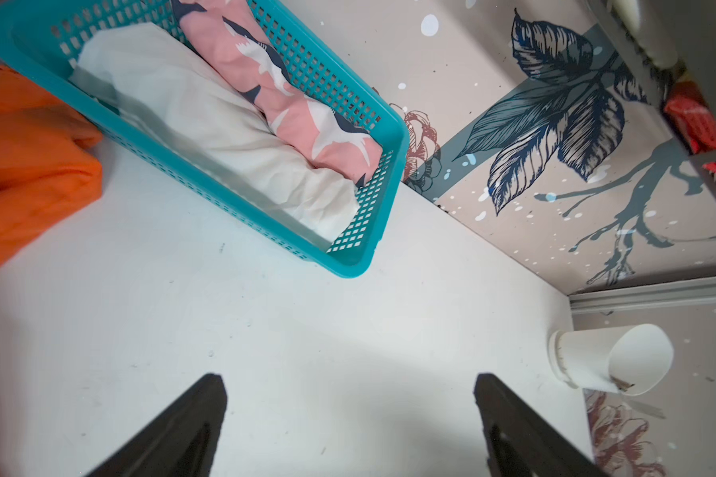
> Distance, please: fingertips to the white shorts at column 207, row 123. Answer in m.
Estimated at 0.304 m.
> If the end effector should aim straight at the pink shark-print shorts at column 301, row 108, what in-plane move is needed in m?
Move the gripper 0.066 m to the left and 0.068 m up.
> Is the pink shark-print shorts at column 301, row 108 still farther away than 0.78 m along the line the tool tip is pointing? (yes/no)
No
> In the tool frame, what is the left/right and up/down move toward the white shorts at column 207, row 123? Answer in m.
In the end effector's frame, pointing the fingers straight at the white shorts at column 207, row 123 calls for a shift of 0.161 m to the left and 0.056 m up.
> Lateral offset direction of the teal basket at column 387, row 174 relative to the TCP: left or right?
For the teal basket at column 387, row 174, it's right.
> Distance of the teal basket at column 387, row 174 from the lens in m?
Around 0.367 m.
